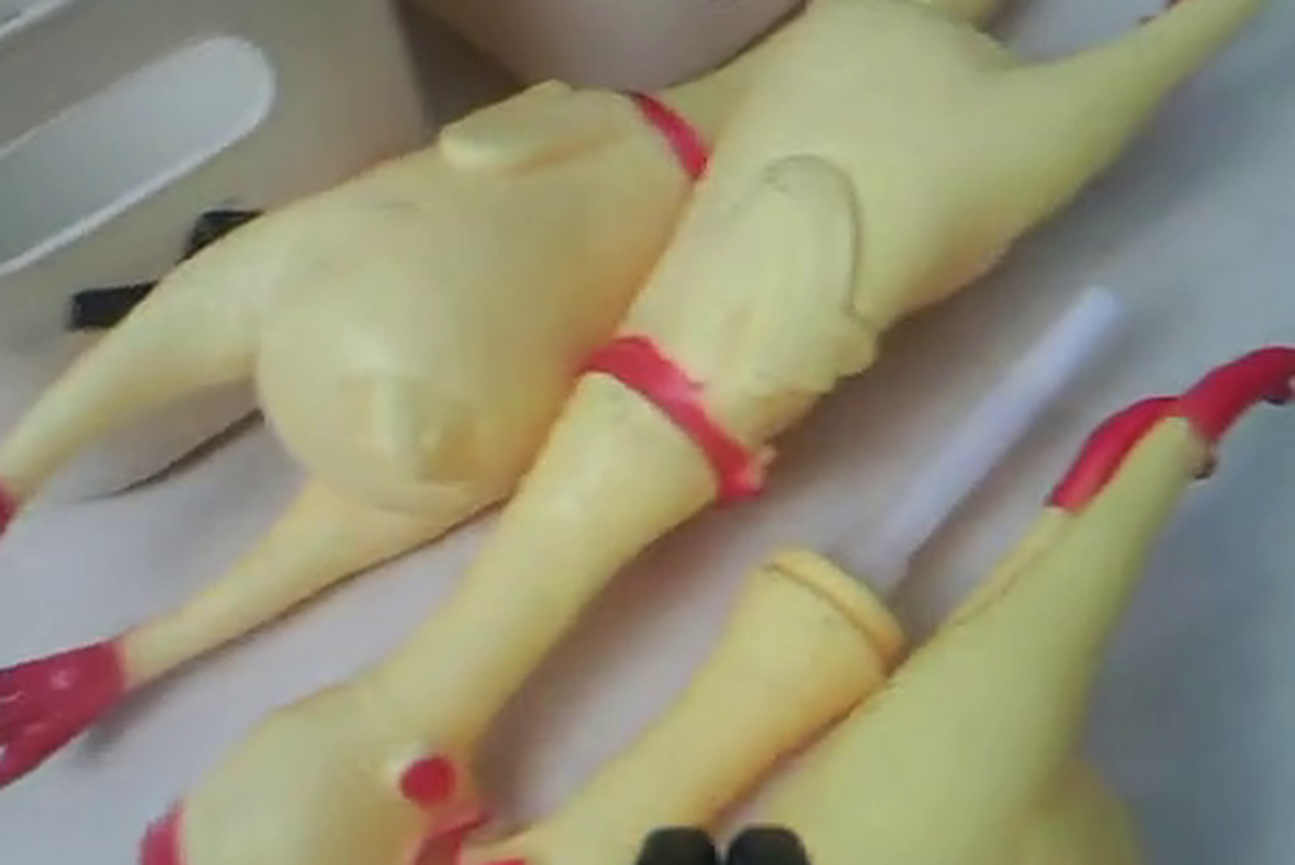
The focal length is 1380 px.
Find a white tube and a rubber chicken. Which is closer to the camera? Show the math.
White tube: pixel (874, 550), depth ≈ 34.9 cm
Rubber chicken: pixel (418, 311), depth ≈ 30.9 cm
Compare the depths: 30.9 < 34.9
Closer to the camera: rubber chicken
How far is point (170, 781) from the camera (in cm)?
35.3
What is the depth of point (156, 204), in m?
0.32
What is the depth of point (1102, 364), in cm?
37.4
